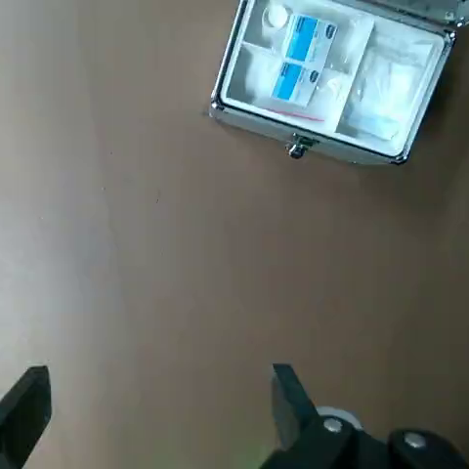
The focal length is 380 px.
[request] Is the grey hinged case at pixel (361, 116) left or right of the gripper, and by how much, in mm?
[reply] Right 230 mm.
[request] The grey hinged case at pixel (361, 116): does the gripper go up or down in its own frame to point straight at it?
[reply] Up.
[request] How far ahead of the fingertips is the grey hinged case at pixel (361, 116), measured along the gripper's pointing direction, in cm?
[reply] 34.3 cm.
